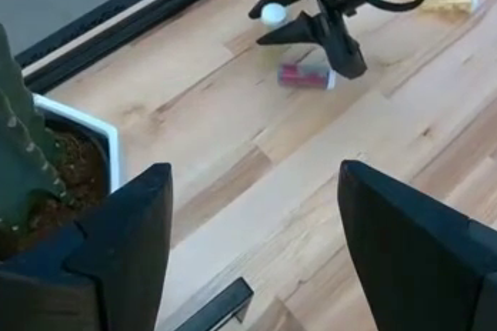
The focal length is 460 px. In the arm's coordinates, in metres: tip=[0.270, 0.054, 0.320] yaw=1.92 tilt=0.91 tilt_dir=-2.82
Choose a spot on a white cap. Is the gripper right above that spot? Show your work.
White cap: pixel (273, 14)
Where the gripper would land: (222, 297)
Gap right in the image ≈ 0.064 m
Gap up in the image ≈ 0.307 m
Image right, in the arm's axes = (cos(yaw), sin(yaw)) = (cos(1.92), sin(1.92)) = (-0.342, 0.940)
Image up, in the arm's axes = (-sin(yaw), cos(yaw)) = (-0.940, -0.342)
Move = gap right · image right + gap up · image up = 0.064 · (-0.342, 0.940) + 0.307 · (-0.940, -0.342) = (-0.310, -0.045) m
Goal = tip + move = (0.270, 0.054) + (-0.310, -0.045) = (-0.040, 0.009) m
Distance to move = √((-0.310)² + (-0.045)²) = 0.313 m
Lined up (within 0.02 m)? 0.313 ≥ 0.02, so no
